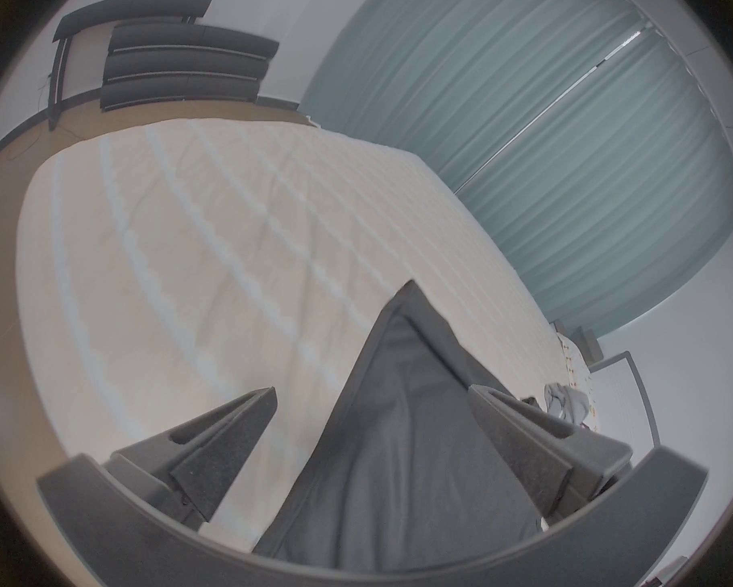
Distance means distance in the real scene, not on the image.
Q: Distance of point (522, 378) relative to point (419, 383)? Roughly is fine.
A: 0.42 meters
Q: Distance of point (539, 394) relative to point (411, 174)? Roughly is fine.
A: 0.90 meters
Q: Distance of point (482, 117) relative to point (468, 186)? Roughly is fine.
A: 0.49 meters
